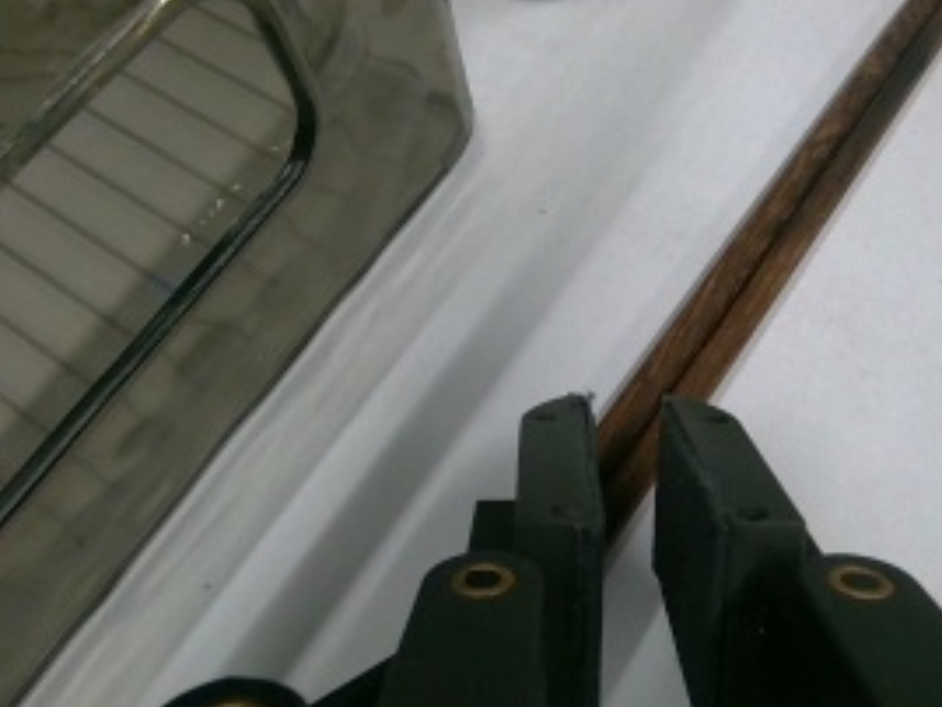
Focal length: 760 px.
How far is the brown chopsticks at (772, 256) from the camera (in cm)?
12.8
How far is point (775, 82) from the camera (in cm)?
14.3
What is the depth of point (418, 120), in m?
0.123
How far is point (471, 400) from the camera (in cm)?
12.7
